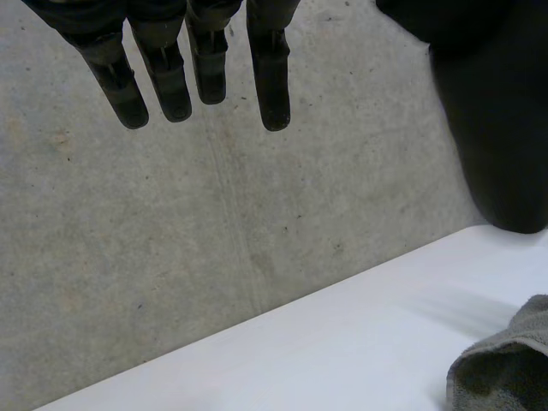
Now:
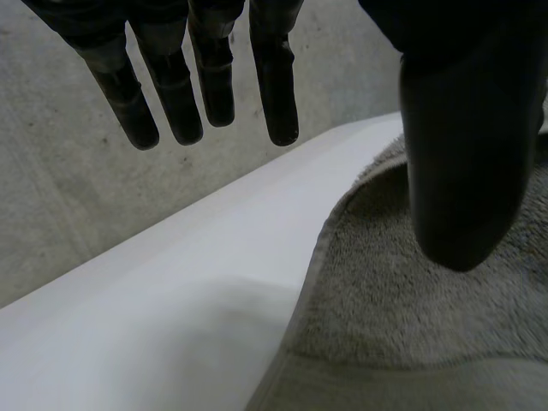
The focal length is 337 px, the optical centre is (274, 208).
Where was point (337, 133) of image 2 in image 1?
[478, 236]
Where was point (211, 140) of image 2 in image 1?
[361, 231]
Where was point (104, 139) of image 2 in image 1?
[285, 227]
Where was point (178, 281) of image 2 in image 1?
[334, 368]
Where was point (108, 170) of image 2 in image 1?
[283, 250]
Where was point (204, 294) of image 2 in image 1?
[356, 390]
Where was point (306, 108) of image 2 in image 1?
[450, 205]
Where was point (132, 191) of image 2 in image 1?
[296, 267]
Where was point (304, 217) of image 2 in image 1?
[438, 344]
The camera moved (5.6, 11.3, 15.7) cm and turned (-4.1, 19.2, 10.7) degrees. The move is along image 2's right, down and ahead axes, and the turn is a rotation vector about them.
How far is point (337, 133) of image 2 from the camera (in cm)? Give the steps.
In image 1: (478, 236)
Lens distortion: small
Without the rotation = (478, 236) rotated by (4.1, -19.2, -10.7) degrees = (345, 186)
Parallax in y = 186 - 133 = 53 px
Pixels from centre = 186 - 208 = -22 px
Depth = (focal length × move down - pixels from centre × move ahead) / parallax = (337 × 11.3 - (-22) × 15.7) / 53 = (3808.1 - (-345.4)) / 53 = 4153.5 / 53 = 78.4 cm
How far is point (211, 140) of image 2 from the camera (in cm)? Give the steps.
In image 1: (361, 231)
Lens distortion: small
Without the rotation = (361, 231) rotated by (4.1, -19.2, -10.7) degrees = (247, 201)
Parallax in y = 201 - 140 = 61 px
Pixels from centre = 201 - 208 = -7 px
Depth = (focal length × move down - pixels from centre × move ahead) / parallax = (337 × 11.3 - (-7) × 15.7) / 61 = (3808.1 - (-109.9)) / 61 = 3918 / 61 = 64.2 cm
